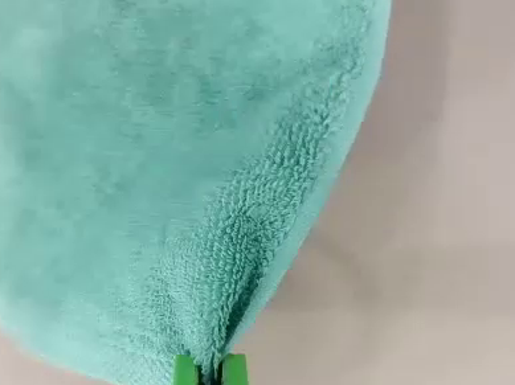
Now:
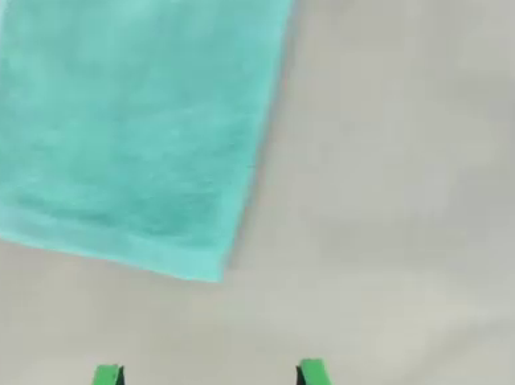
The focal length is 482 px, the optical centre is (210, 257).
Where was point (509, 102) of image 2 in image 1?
[410, 135]
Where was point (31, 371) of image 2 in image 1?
out of view
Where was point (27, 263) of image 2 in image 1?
out of view
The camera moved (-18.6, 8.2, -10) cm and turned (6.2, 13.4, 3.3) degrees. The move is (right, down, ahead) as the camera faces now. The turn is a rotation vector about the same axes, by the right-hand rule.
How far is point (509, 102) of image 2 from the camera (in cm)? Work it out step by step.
Same point in image 1: (410, 135)
Lens distortion: too large to triangulate
Depth ≈ 29.4 cm
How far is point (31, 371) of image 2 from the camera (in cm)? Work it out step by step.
Same point in image 1: out of view, so can't triangulate
Depth ≈ 33.0 cm
